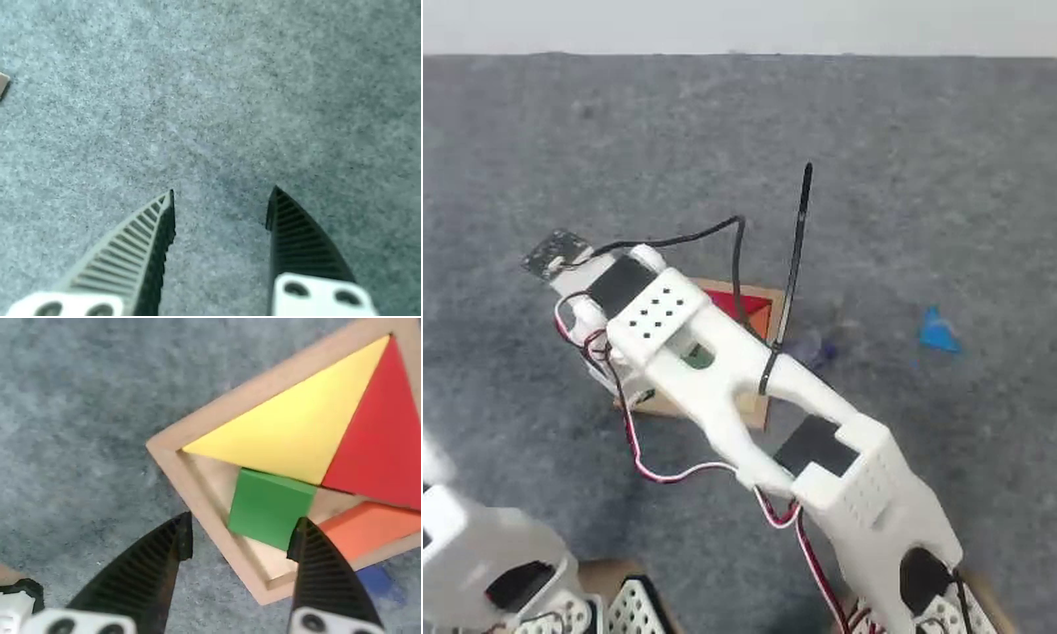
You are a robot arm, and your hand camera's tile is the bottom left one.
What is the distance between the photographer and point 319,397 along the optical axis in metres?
0.130

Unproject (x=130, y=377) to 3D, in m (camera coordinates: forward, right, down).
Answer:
(0.135, -0.039, -0.045)

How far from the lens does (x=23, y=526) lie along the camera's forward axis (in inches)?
6.64

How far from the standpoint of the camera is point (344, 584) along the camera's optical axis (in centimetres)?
8.9

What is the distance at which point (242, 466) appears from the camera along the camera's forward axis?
0.146 meters

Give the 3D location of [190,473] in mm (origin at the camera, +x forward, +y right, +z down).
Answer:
(147, -13, -2)

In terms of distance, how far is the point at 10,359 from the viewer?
131 millimetres

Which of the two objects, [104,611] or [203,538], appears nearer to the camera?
[104,611]

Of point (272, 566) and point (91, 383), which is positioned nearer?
point (91, 383)

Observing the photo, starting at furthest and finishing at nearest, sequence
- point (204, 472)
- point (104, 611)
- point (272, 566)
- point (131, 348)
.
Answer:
1. point (272, 566)
2. point (204, 472)
3. point (131, 348)
4. point (104, 611)

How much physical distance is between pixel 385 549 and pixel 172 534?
119 mm

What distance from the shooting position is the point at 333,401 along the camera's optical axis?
5.13 inches

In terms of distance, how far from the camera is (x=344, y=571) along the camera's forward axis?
94 millimetres

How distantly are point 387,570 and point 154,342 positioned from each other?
18.0 centimetres

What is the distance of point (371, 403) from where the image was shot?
0.426ft

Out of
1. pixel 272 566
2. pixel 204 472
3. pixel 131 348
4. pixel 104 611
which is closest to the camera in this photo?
pixel 104 611

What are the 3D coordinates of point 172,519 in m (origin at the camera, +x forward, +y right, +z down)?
(0.120, -0.018, 0.018)

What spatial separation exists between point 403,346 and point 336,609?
0.106 m

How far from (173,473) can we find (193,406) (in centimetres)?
3.4

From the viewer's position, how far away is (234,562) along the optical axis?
0.170m

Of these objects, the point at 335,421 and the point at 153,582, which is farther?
the point at 335,421

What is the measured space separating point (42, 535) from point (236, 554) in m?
0.112

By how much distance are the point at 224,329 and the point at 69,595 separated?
0.598 feet
